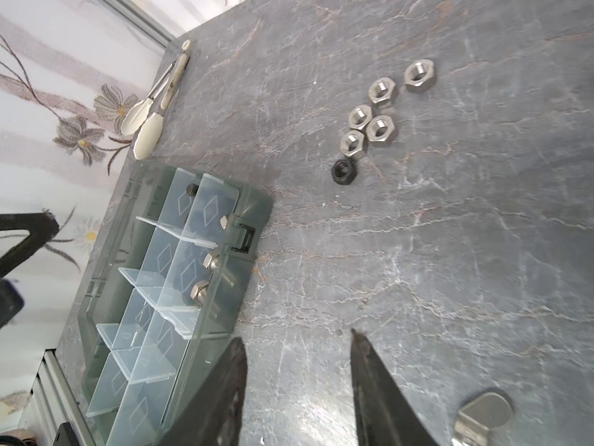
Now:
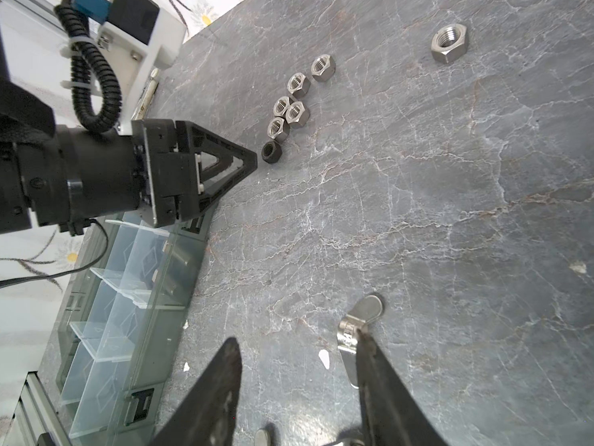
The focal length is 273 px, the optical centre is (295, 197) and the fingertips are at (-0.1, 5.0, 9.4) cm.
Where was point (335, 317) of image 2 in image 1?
[435, 403]
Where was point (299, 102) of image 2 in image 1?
[386, 116]
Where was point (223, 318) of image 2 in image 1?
[277, 359]
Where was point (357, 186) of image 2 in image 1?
[470, 241]
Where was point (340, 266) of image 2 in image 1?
[444, 340]
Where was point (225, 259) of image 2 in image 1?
[278, 288]
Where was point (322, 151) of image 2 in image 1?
[417, 184]
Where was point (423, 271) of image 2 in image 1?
[576, 381]
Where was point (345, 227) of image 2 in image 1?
[451, 290]
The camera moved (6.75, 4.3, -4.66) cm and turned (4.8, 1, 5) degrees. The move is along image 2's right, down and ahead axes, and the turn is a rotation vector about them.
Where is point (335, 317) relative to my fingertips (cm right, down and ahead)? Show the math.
Match in image 1: (435, 403)
Lens distortion: small
With the camera's turn undone = (435, 403) rotated by (-4.8, -1, -5) degrees = (458, 425)
Shift in x = 458 − 335 = 123 px
Pixels from centre = 458 − 295 = 163 px
Depth = (focal length × move right − pixels from centre × move ahead) / shift = (273 × 6.75 − 163 × (-4.66)) / 123 = (1842.75 − (-759.58)) / 123 = 2602.33 / 123 = 21.2 cm
Right of the camera ≈ 3.0 cm
Down from the camera ≈ 8.7 cm
From the fingertips = (right, down, depth) − fingertips = (3.0, 8.7, 21.2) − (-0.1, 5.0, 9.4) = (3.1, 3.7, 11.8) cm
Would the fingertips close on that exact spot? no
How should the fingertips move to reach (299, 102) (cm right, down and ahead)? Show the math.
Match in image 1: (386, 116)
Lens distortion: small
With the camera's turn undone = (386, 116) rotated by (-4.8, -1, -5) degrees = (373, 134)
Shift in x = 373 − 299 = 74 px
Pixels from centre = 373 − 295 = 78 px
Depth = (focal length × move right − pixels from centre × move ahead) / shift = (273 × 6.75 − 78 × (-4.66)) / 74 = (1842.75 − (-363.48)) / 74 = 2206.23 / 74 = 29.8 cm
Right of the camera ≈ 0.4 cm
Down from the camera ≈ -9.7 cm
From the fingertips = (right, down, depth) − fingertips = (0.4, -9.7, 29.8) − (-0.1, 5.0, 9.4) = (0.5, -14.7, 20.4) cm
Would the fingertips close on that exact spot? no
